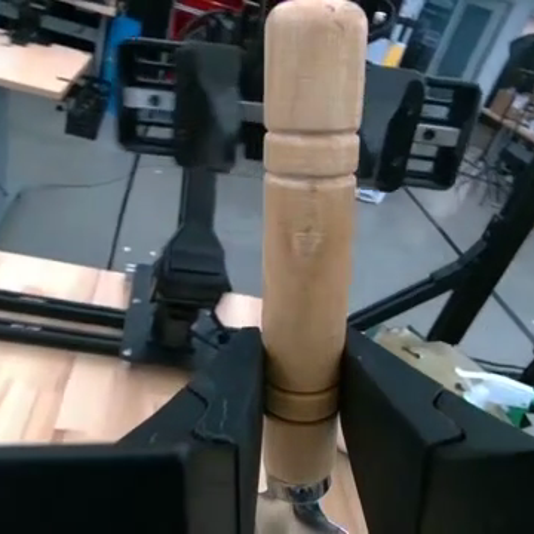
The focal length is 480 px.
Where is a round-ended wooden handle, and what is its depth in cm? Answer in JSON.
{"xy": [315, 64], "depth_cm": 7.3}
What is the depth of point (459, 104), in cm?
24.5
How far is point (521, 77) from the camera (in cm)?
489.4
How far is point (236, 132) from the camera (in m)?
0.188
